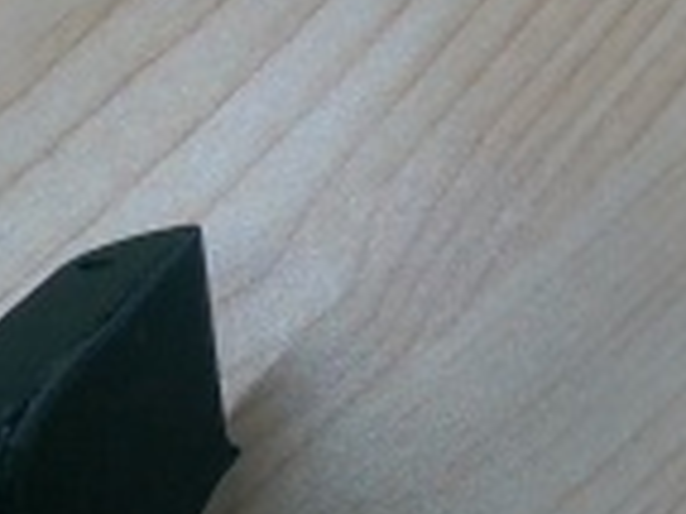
<question>From the camera, how far is the point at x=501, y=381?
A) 12.4 in B) 7.1 in C) 21.6 in D) 4.0 in</question>
<answer>D</answer>
<question>Report the depth value at the point at x=390, y=93.
A) 2.8 in B) 4.8 in C) 8.2 in</question>
<answer>B</answer>
<question>How far is the point at x=208, y=132 from where the picture was taken?
A) 2.2 in B) 4.8 in C) 1.0 in</question>
<answer>B</answer>
<question>Depth estimate for the point at x=7, y=425, please.
A) 12.3 in B) 5.6 in C) 2.6 in</question>
<answer>C</answer>
<question>The point at x=573, y=194 — depth?
A) 4.4 in B) 2.6 in</question>
<answer>A</answer>
<question>Work out how far the point at x=659, y=295 is from the camera's viewpoint.
A) 0.7 in B) 1.2 in C) 2.2 in D) 4.1 in</question>
<answer>D</answer>
<question>The point at x=659, y=295 is how far from the point at x=208, y=132?
A) 4.2 in B) 0.5 in C) 2.1 in D) 1.1 in</question>
<answer>C</answer>
<question>Find the depth of the point at x=251, y=247.
A) 4.5 in B) 9.8 in</question>
<answer>A</answer>
